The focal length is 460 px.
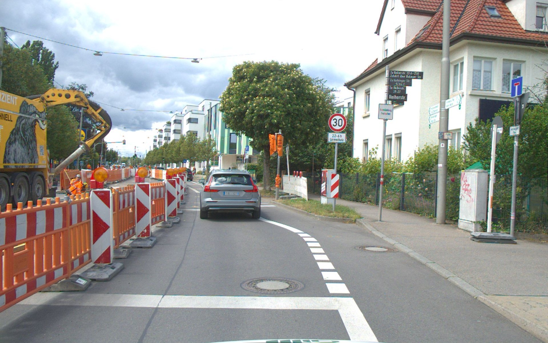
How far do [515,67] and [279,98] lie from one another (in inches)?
467

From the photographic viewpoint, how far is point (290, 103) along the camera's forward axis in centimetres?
2421

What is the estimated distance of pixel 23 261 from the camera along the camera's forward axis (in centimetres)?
473

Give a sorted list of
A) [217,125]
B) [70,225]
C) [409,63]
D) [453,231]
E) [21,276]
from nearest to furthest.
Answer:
[21,276] → [70,225] → [453,231] → [409,63] → [217,125]

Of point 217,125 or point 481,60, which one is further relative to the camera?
point 217,125

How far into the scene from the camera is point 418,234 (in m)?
11.0

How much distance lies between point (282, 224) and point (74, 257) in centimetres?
739

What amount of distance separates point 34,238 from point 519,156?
1060 centimetres

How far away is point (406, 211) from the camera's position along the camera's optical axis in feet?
53.8

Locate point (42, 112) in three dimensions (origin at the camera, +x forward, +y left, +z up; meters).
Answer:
(17.34, 8.89, 2.03)

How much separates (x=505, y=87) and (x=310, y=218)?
12.9 meters

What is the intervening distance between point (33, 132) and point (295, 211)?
9858 millimetres

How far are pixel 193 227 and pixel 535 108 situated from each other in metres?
9.27

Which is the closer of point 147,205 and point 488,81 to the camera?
point 147,205

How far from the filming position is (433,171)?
22643 mm

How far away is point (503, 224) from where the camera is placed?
11.4 m

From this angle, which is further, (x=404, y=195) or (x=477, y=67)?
(x=477, y=67)

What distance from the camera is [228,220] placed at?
1369 cm

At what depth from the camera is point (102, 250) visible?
6.61 meters

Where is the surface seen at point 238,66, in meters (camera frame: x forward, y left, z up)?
(26.32, 2.28, 5.57)

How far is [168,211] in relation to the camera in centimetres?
1344

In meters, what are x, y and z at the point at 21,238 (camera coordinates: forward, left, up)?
(4.69, 2.61, -0.68)

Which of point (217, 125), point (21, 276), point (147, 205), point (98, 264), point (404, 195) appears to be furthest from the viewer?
point (217, 125)
